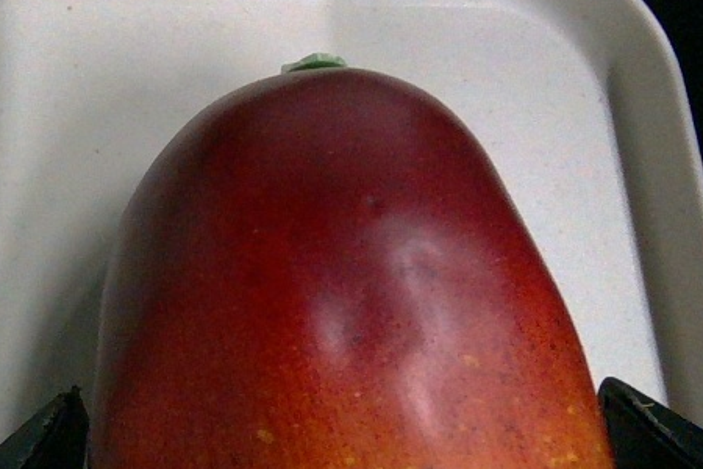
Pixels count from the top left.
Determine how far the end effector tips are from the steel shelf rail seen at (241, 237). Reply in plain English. I can't tell, because I don't see any steel shelf rail.
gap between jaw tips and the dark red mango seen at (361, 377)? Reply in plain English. The distance separating the dark red mango seen at (361, 377) from the fingertips is 3.7 centimetres.
